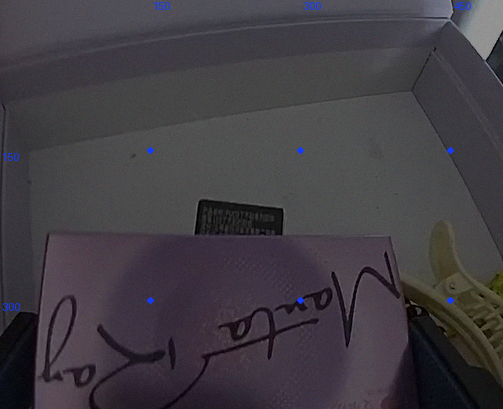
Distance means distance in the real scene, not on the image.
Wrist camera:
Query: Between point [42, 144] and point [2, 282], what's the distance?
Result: 0.085 metres.
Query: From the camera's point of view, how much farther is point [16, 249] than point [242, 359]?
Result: 0.060 metres.
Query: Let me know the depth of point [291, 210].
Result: 0.201 metres.
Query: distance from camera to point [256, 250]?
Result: 0.109 metres.
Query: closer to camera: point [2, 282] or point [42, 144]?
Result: Point [2, 282].
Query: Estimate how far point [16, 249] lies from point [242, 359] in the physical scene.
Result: 0.107 metres.
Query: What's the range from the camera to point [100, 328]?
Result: 0.094 metres.
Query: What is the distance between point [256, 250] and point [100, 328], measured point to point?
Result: 0.041 metres.
